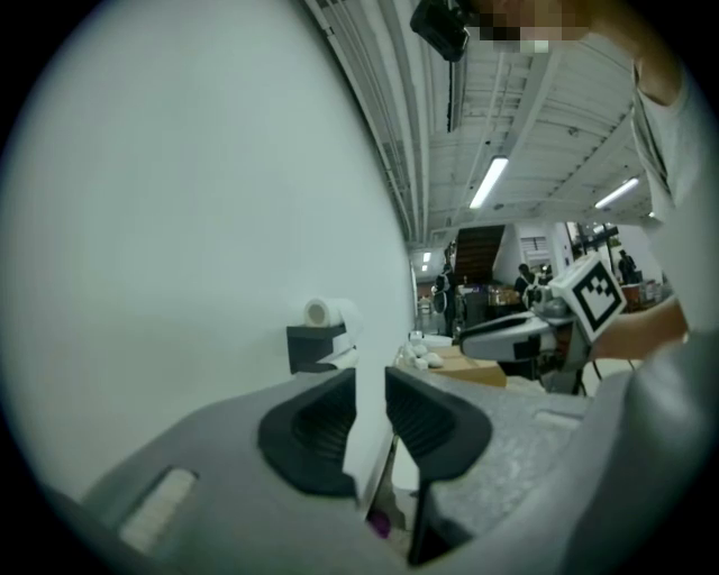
The spot at 485,295 vs the roll located at 327,312: is the first one nearer the camera? Yes or no? no
Estimate how far from the lens the spot at 449,203 is. Don't use digits. two hundred eighty centimetres
Say the depth of the spot at 401,188. Don't use digits. two hundred eleven centimetres
Taking 100 centimetres as the threshold, is the spot at 417,221 beyond it from the camera? Yes or no? yes
From the camera, how far is the spot at 502,169? Don't use digits. one hundred thirty-nine centimetres
